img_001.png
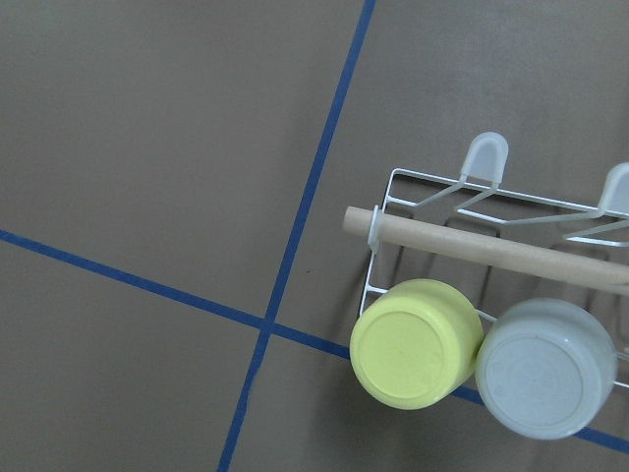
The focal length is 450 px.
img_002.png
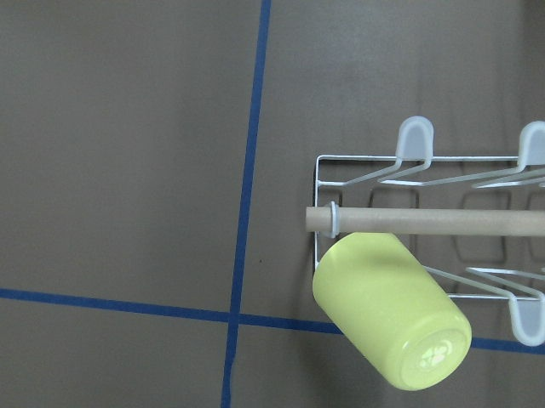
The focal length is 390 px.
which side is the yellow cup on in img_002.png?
Right.
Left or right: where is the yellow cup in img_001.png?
Right.
